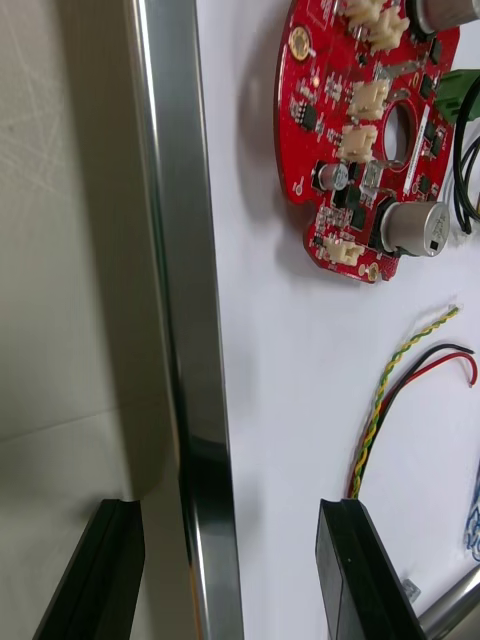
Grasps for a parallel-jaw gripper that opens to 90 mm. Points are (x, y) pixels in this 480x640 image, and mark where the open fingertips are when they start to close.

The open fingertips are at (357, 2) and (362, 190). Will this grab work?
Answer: No

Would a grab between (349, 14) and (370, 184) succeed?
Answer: No

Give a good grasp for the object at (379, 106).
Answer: [[326, 110], [384, 140]]

